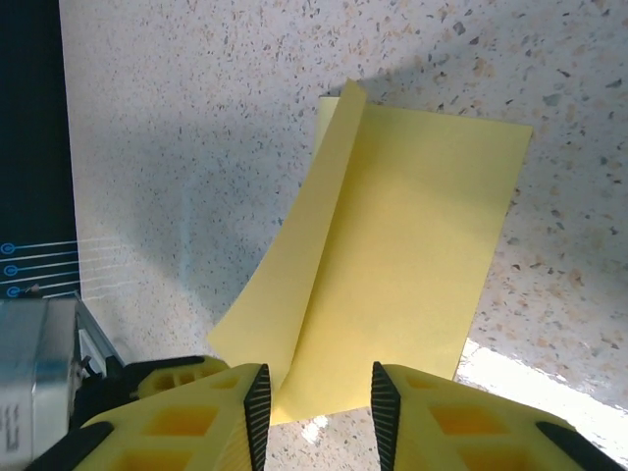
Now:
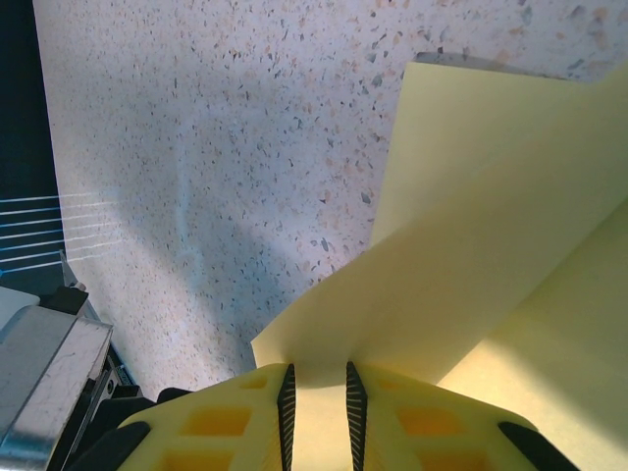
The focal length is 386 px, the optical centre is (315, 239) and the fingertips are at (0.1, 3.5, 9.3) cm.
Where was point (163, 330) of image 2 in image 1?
[169, 330]
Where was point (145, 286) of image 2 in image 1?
[155, 296]
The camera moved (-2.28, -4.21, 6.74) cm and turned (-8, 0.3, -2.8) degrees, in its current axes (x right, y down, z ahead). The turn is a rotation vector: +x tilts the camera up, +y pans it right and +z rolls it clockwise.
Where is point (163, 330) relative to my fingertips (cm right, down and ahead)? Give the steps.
Same point in image 1: (169, 330)
Lens distortion: small
Corrected for the turn = (169, 330) rotated by (8, -0.3, 2.8) degrees = (167, 268)
Disparity in y = 268 - 330 = -62 px
Pixels from centre = 268 - 239 = 29 px
Depth = (focal length * move down - pixels from centre * move ahead) / disparity = (386 * (-4.21) - 29 * 6.74) / (-62) = (-1625.06 - 195.46) / (-62) = -1820.52 / (-62) = 29.4 cm
Right of the camera = (x - centre x) * depth / focal length = (163 - 315) * 29.4 / 386 = -11.6 cm
Down from the camera = (y - centre y) * depth / focal length = (330 - 239) * 29.4 / 386 = 6.9 cm
From the fingertips = (right, down, depth) - fingertips = (-11.6, 6.9, 29.4) - (0.1, 3.5, 9.3) = (-11.7, 3.4, 20.1) cm
Would the fingertips close on that exact spot? no
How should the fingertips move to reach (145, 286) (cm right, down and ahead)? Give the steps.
Same point in image 1: (155, 296)
Lens distortion: small
Corrected for the turn = (155, 296) rotated by (8, -0.3, 2.8) degrees = (153, 234)
Disparity in y = 234 - 286 = -52 px
Pixels from centre = 234 - 239 = -5 px
Depth = (focal length * move down - pixels from centre * move ahead) / disparity = (386 * (-4.21) - (-5) * 6.74) / (-52) = (-1625.06 - (-33.7)) / (-52) = -1591.36 / (-52) = 30.6 cm
Right of the camera = (x - centre x) * depth / focal length = (145 - 315) * 30.6 / 386 = -13.5 cm
Down from the camera = (y - centre y) * depth / focal length = (286 - 239) * 30.6 / 386 = 3.7 cm
From the fingertips = (right, down, depth) - fingertips = (-13.5, 3.7, 30.6) - (0.1, 3.5, 9.3) = (-13.6, 0.2, 21.3) cm
Would the fingertips close on that exact spot? no
